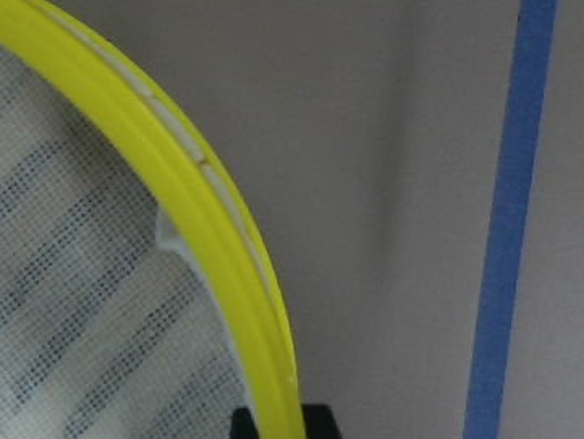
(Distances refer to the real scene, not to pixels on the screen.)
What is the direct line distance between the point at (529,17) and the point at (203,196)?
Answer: 5.0 inches
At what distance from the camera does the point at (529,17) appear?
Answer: 8.1 inches
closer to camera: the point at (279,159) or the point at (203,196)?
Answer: The point at (203,196)
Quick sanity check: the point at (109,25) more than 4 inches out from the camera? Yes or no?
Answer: Yes
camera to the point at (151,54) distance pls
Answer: 7.8 inches
